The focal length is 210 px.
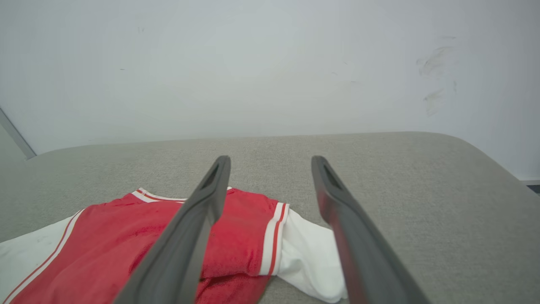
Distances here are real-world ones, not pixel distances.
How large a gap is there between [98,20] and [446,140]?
0.894 meters

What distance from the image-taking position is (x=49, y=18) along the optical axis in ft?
1.746

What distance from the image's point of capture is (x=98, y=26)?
534 millimetres

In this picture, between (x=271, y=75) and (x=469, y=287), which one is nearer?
(x=469, y=287)

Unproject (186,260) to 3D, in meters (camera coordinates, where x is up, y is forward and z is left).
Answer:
(-0.033, 0.061, 0.025)

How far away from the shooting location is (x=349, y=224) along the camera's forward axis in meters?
0.071

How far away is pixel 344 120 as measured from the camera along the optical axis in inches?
23.62

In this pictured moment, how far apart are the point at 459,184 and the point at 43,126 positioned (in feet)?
3.998

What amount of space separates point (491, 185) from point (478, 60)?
39.2 cm

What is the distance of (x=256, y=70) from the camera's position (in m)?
0.554

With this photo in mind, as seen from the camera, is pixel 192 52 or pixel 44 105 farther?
pixel 44 105

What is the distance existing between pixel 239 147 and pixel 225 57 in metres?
0.271

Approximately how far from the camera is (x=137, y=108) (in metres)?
0.646

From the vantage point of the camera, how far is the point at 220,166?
9.7cm

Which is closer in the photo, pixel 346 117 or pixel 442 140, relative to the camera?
pixel 442 140

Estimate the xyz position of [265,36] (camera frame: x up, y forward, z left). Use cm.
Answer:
(28.3, 51.2, 1.0)

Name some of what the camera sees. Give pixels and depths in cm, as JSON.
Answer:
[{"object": "garment", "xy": [244, 236], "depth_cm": 19.5}]

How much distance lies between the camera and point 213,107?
0.619 metres
